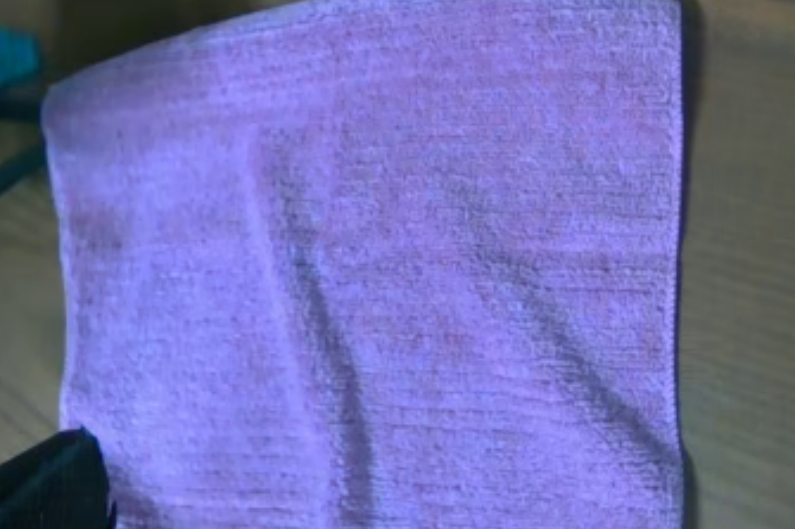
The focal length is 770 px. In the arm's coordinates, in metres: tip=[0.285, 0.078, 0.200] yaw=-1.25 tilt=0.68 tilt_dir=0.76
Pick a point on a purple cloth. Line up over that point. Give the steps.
Purple cloth: at (369, 171)
Going straight down, the gripper lands at: (630, 394)
Gap right in the picture ≈ -0.110 m
Gap up in the picture ≈ 0.092 m
Picture right, in the arm's axes = (cos(yaw), sin(yaw)) = (cos(-1.25), sin(-1.25)) = (0.315, -0.949)
Picture up, in the arm's axes = (-sin(yaw), cos(yaw)) = (0.949, 0.315)
Move = gap right × picture right + gap up × picture up = -0.110 × (0.315, -0.949) + 0.092 × (0.949, 0.315) = (0.053, 0.133) m
Goal = tip + move = (0.285, 0.078) + (0.053, 0.133) = (0.338, 0.211) m
Length of the move = √(0.053² + 0.133²) = 0.143 m
Lined up before the move (within 0.02 m)? 0.143 ≥ 0.02, so no
